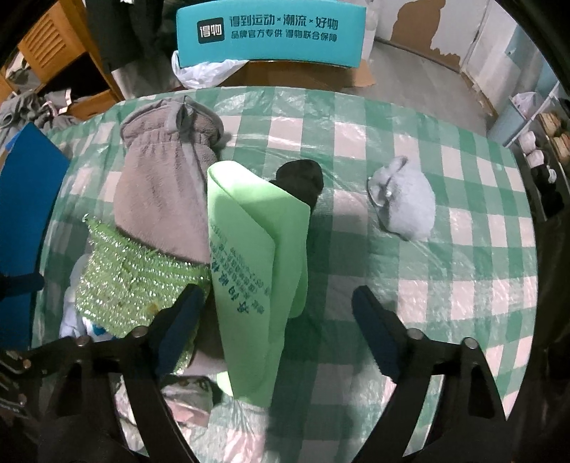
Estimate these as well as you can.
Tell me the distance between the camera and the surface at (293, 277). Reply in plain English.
About 116 mm.
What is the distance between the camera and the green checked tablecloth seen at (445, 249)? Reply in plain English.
Approximately 153 mm.
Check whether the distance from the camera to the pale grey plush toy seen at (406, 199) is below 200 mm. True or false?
true
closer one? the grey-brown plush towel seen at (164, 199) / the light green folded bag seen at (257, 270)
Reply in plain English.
Going with the light green folded bag.
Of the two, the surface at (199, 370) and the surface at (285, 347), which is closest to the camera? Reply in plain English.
I'd say the surface at (199, 370).
